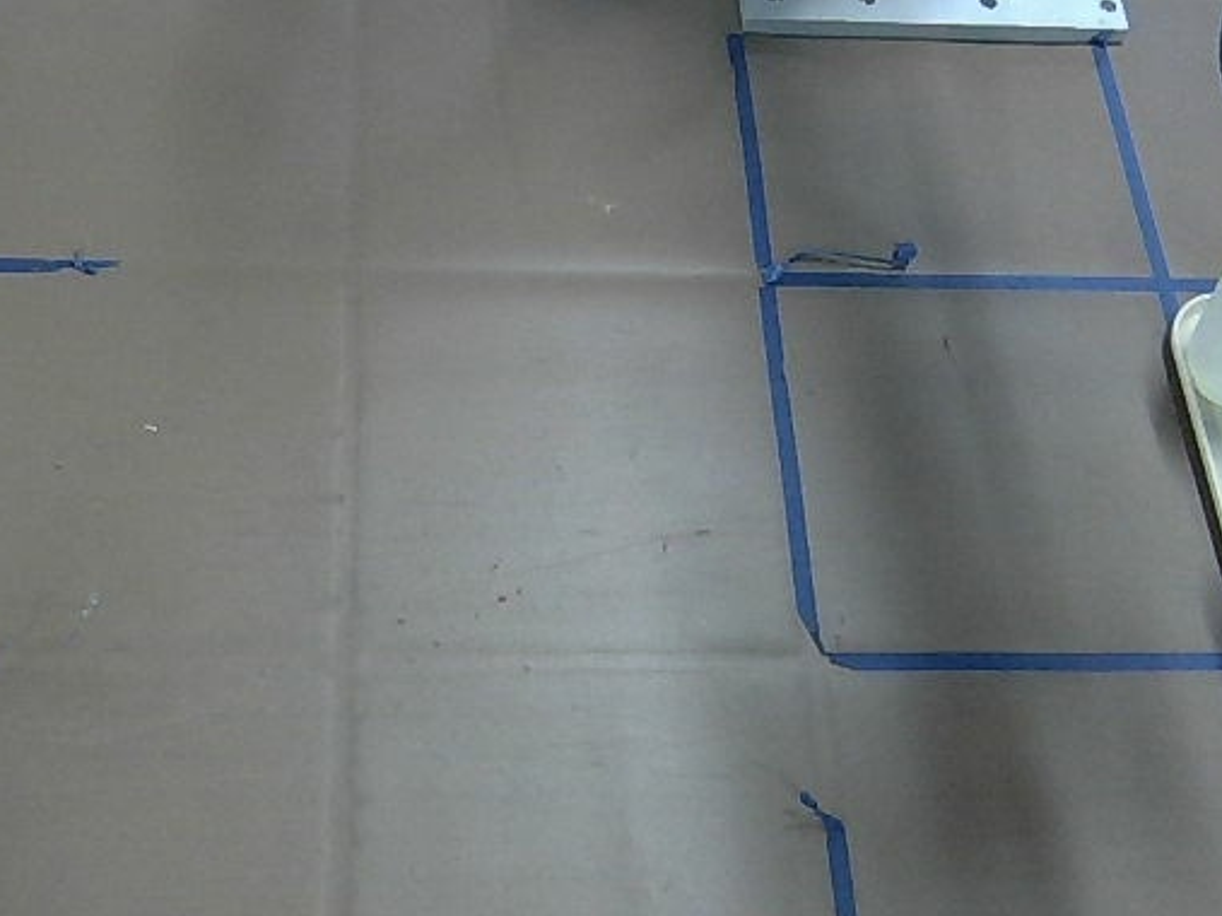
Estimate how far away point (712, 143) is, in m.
1.033
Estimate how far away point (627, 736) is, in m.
0.839
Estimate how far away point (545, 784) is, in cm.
82.6
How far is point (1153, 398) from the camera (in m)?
0.953
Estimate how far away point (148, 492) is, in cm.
89.9
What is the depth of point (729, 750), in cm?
83.9
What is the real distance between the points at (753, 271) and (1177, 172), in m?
0.282
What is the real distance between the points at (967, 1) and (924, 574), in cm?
40.7
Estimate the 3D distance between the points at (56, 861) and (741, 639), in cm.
35.7
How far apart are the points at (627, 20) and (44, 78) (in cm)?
36.9
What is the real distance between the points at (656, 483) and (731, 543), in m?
0.052
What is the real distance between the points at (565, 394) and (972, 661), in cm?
25.9
